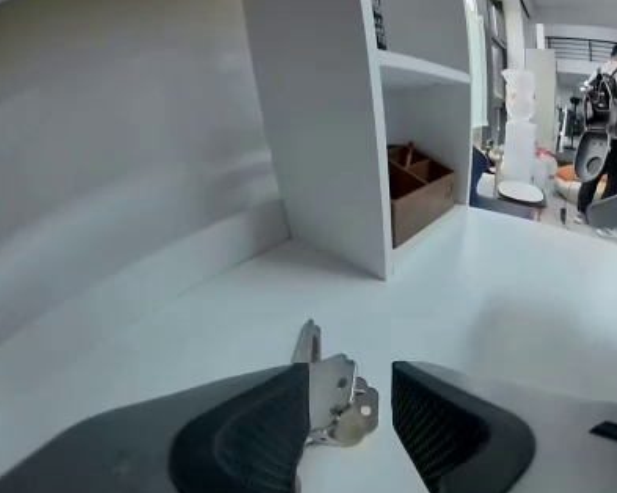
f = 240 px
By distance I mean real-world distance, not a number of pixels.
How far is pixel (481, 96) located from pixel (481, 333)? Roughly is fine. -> ~3.03 m
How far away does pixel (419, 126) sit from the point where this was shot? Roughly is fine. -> ~0.40 m
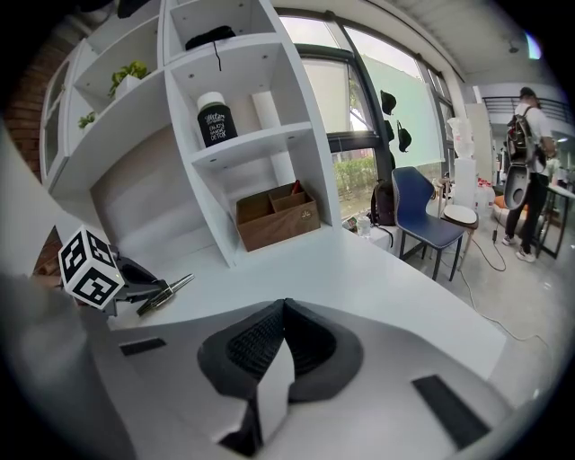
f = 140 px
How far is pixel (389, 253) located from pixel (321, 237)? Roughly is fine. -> ~0.15 m
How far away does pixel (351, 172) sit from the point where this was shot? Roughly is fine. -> ~1.04 m
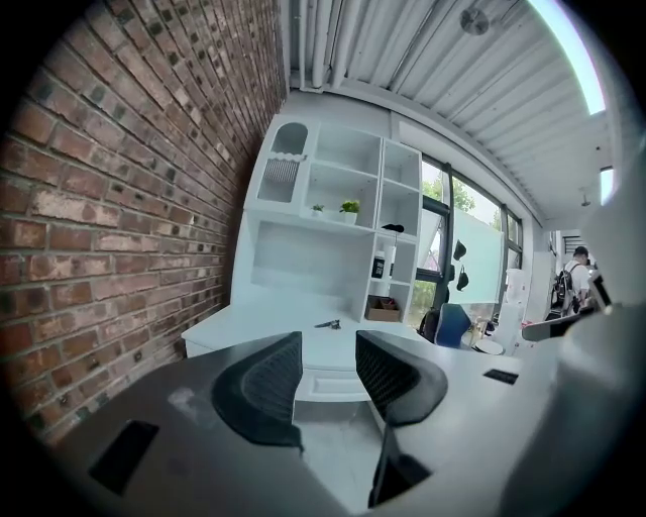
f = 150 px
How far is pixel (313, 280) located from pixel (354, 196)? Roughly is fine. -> ~0.66 m
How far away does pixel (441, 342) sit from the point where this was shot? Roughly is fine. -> ~1.16 m
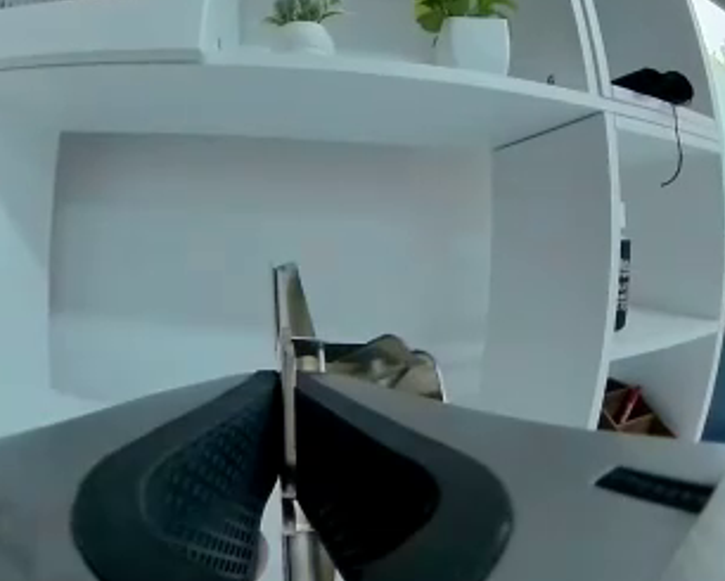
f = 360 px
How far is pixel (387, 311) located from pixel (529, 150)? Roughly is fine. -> ~0.34 m
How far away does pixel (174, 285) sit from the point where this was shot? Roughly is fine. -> ~0.54 m
